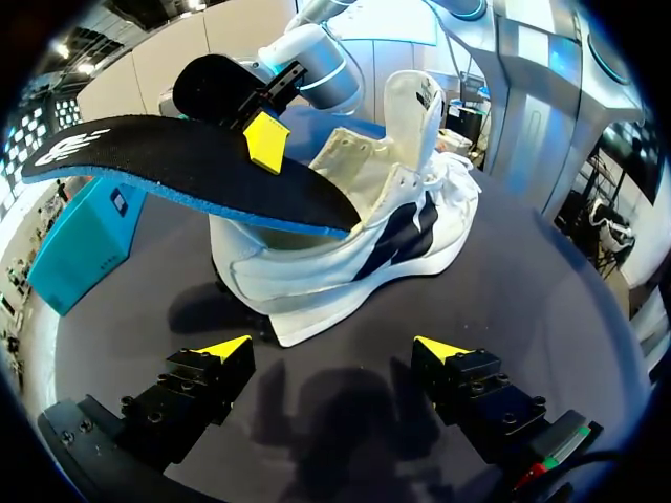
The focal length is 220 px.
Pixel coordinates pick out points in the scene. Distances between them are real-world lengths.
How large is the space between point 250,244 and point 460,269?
0.199 m

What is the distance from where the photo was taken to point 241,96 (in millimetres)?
147

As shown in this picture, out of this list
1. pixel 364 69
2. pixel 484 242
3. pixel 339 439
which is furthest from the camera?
pixel 364 69

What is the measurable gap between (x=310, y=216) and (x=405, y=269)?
0.390 feet

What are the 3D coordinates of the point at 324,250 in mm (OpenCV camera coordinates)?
(-5, -3, 124)

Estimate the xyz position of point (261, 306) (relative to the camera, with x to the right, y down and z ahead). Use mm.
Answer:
(-47, 33, 138)

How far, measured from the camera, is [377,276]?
183mm

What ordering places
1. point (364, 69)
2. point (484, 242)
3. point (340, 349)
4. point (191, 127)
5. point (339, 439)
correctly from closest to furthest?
point (191, 127)
point (339, 439)
point (340, 349)
point (484, 242)
point (364, 69)

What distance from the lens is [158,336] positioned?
175mm

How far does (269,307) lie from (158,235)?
0.308 metres

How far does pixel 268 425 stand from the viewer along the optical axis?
126 mm

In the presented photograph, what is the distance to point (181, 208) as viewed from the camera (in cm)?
33.4

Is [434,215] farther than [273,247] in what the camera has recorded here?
Yes

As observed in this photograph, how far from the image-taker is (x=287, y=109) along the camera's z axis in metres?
0.777

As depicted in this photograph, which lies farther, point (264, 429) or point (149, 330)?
point (149, 330)

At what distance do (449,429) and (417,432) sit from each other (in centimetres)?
2.6

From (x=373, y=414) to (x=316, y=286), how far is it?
10.4cm

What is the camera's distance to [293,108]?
775 mm

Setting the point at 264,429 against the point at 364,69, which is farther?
the point at 364,69

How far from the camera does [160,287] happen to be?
8.60 inches

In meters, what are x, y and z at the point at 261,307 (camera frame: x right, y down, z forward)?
(-0.048, 0.034, 0.138)

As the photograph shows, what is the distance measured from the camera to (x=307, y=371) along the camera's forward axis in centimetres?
15.5
